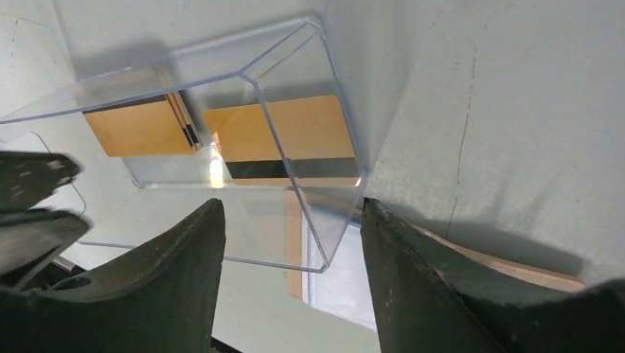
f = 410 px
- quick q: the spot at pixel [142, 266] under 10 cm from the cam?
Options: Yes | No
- Yes
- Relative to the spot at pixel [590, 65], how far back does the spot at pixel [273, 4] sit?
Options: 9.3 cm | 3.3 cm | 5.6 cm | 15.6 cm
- 3.3 cm
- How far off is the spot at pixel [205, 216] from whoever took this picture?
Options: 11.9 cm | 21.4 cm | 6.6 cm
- 11.9 cm
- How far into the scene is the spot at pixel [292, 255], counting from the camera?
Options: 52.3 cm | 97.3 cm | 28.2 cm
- 28.2 cm
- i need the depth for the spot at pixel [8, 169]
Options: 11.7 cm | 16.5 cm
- 16.5 cm
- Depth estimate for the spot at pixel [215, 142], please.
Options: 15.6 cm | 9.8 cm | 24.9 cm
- 24.9 cm
